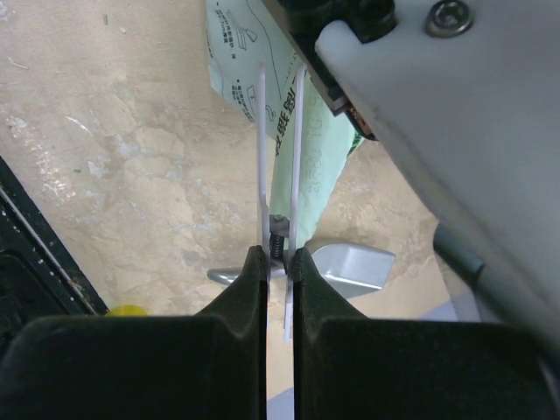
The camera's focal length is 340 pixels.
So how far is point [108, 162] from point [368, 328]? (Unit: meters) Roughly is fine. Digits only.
0.31

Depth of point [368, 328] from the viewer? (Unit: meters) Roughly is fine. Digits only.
0.03

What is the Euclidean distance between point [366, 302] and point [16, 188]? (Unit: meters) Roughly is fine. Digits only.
0.43

